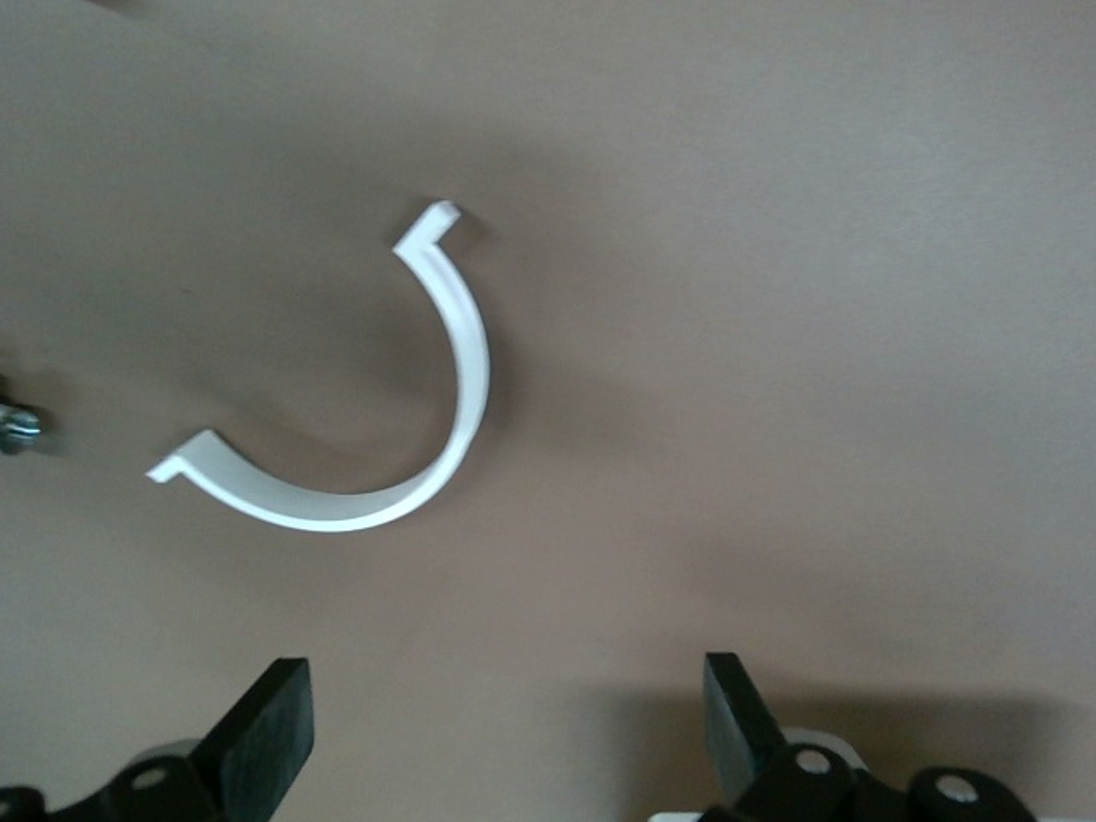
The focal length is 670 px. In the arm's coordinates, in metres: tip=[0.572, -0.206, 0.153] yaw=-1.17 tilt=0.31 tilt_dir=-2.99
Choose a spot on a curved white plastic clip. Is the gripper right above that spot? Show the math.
Curved white plastic clip: at (381, 507)
Where the gripper would land: (556, 420)
Gap right in the picture ≈ -0.085 m
Gap up in the picture ≈ -0.041 m
Picture right, in the arm's axes = (cos(yaw), sin(yaw)) = (cos(-1.17), sin(-1.17)) = (0.390, -0.921)
Picture up, in the arm's axes = (-sin(yaw), cos(yaw)) = (0.921, 0.390)
Move = gap right × picture right + gap up × picture up = -0.085 × (0.390, -0.921) + (-0.041) × (0.921, 0.390) = (-0.071, 0.062) m
New position = tip + move = (0.572, -0.206) + (-0.071, 0.062) = (0.501, -0.144) m
Distance to move = √((-0.071)² + 0.062²) = 0.094 m
Lined up (within 0.02 m)? 0.094 ≥ 0.02, so no
